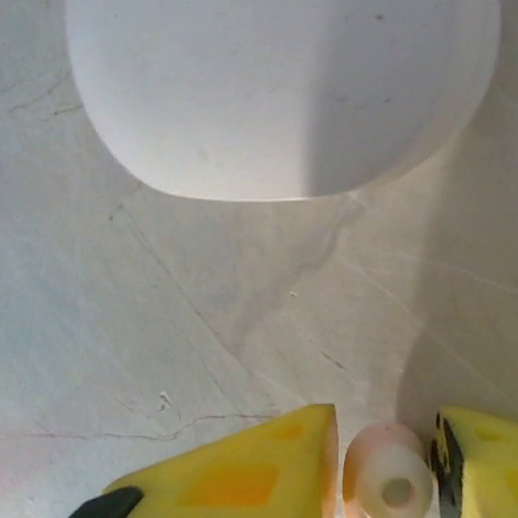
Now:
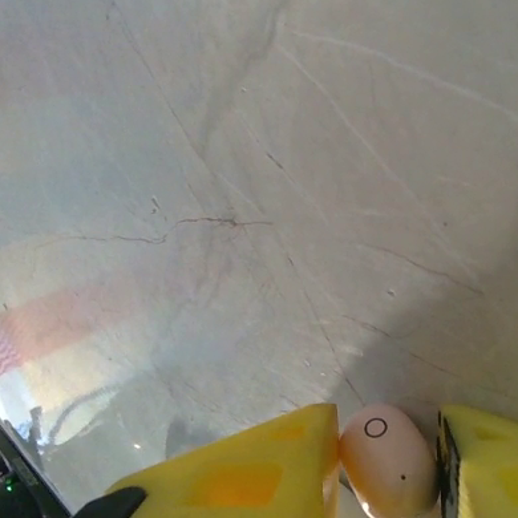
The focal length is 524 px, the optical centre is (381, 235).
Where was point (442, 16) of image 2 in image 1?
out of view
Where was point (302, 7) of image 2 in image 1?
[369, 225]
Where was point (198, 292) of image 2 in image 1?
hidden
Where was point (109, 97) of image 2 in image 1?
[106, 293]
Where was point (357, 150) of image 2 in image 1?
[436, 353]
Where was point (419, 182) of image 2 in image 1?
[509, 382]
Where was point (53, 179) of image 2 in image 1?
[10, 374]
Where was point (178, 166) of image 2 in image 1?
[201, 363]
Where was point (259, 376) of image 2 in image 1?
out of view
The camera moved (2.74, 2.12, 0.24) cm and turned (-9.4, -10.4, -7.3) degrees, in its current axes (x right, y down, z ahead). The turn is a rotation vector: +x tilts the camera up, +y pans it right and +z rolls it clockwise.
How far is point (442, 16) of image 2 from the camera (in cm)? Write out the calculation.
Same point in image 1: out of view, so can't triangulate
Estimated depth: about 6.8 cm
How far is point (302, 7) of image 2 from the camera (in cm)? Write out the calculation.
Same point in image 1: (369, 225)
Lens distortion: small
Corrected for the turn = (369, 225) rotated by (9.4, 10.4, 7.3) degrees = (472, 142)
Shift in x = 472 - 302 = 170 px
Pixels from centre = 472 - 381 = 91 px
Depth = (focal length * move right - pixels from centre * move ahead) / shift = (524 * 2.74 - 91 * 0.24) / 170 = (1435.76 - 21.84) / 170 = 1413.92 / 170 = 8.3 cm
